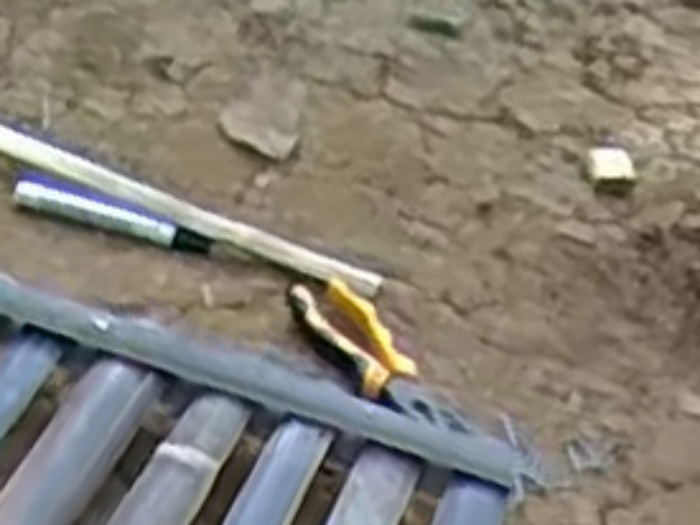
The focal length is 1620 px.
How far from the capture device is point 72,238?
1135 mm

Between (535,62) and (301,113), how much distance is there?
239 mm

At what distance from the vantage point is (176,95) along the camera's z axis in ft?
4.230

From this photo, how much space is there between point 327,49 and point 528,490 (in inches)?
20.65

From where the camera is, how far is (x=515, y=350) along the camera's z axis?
1.109 m

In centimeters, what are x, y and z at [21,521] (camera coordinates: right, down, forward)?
(-17.1, 13.5, 83.2)

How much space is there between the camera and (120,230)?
3.747 feet

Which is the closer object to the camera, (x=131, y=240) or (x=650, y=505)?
(x=650, y=505)

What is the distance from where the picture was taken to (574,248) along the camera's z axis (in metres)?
1.207

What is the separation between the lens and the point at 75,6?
140.3cm

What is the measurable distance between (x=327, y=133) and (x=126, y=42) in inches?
8.00

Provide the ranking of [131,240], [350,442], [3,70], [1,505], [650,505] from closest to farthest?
[1,505]
[350,442]
[650,505]
[131,240]
[3,70]

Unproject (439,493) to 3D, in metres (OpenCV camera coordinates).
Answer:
(0.050, 0.132, 0.941)

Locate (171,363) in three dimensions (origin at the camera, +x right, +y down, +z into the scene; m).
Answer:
(-0.105, 0.060, 0.954)

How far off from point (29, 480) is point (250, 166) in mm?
446

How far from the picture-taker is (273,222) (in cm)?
118.5

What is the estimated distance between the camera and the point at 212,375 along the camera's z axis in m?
0.954

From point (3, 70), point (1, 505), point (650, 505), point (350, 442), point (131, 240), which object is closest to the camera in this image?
point (1, 505)

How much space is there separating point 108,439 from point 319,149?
0.431 metres

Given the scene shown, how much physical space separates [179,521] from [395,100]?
582 millimetres

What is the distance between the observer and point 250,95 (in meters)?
1.320

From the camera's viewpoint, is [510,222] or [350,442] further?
[510,222]
